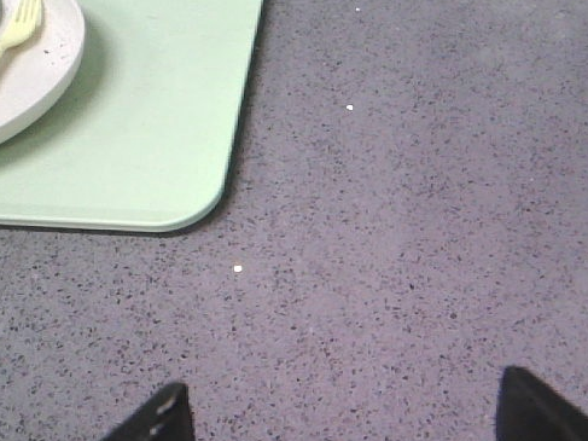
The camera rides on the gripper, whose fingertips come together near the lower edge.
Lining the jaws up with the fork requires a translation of 23.1cm left and 8.1cm up.
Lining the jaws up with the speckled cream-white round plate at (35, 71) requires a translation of 21.1cm left and 4.5cm up.
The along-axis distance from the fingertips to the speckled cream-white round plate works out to 32.5cm.
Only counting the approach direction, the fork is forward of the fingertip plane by 36.6cm.
